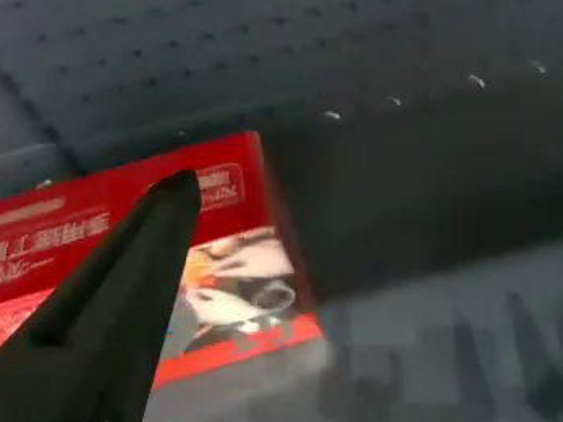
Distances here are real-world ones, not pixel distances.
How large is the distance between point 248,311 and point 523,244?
18.2 cm

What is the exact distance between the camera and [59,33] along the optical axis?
0.377 meters

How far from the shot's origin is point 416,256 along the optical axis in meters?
0.345

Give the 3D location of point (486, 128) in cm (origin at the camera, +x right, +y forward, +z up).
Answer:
(15.9, 39.5, 6.4)

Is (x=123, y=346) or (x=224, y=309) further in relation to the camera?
(x=224, y=309)

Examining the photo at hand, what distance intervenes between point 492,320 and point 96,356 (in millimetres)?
274

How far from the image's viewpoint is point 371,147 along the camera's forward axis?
0.410 meters

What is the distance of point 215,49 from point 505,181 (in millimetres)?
229

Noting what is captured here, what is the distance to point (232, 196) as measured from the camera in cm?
25.5

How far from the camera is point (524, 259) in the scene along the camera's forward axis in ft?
1.061

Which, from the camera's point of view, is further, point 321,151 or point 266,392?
point 321,151

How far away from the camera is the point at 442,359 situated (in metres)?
0.300

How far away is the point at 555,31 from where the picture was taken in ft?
1.325

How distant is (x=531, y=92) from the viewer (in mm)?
409

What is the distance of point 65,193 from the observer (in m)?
0.284

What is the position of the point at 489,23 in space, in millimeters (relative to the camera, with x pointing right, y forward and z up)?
(162, 396, 147)

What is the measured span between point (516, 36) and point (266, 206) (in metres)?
0.286

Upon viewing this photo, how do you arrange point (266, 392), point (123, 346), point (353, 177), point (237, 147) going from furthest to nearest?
point (353, 177) > point (266, 392) > point (237, 147) > point (123, 346)

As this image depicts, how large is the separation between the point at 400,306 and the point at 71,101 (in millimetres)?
278

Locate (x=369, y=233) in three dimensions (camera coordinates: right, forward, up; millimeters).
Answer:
(61, 365, -16)

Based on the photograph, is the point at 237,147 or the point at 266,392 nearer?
the point at 237,147

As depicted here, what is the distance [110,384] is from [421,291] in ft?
0.879

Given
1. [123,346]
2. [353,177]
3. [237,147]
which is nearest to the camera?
[123,346]
